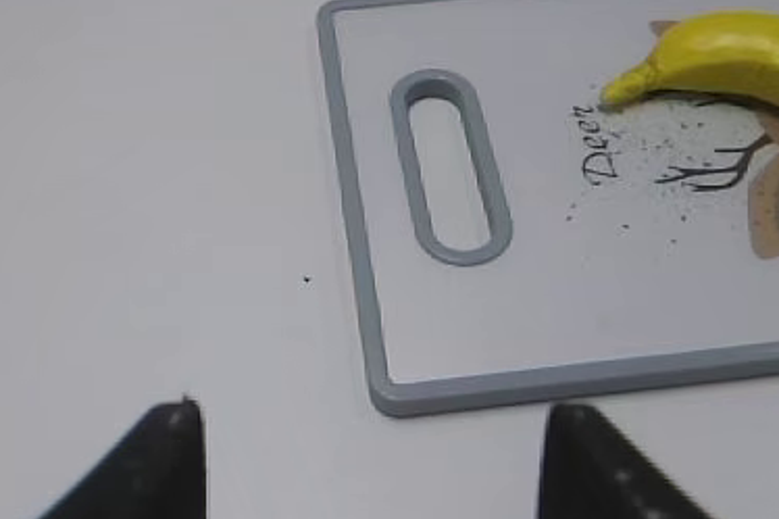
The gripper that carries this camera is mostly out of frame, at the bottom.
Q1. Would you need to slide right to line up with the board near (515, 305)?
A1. Yep.

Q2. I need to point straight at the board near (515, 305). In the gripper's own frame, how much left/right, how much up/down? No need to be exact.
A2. Right 6 centimetres and down 9 centimetres.

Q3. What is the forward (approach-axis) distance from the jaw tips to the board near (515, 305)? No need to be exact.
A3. About 24 centimetres.

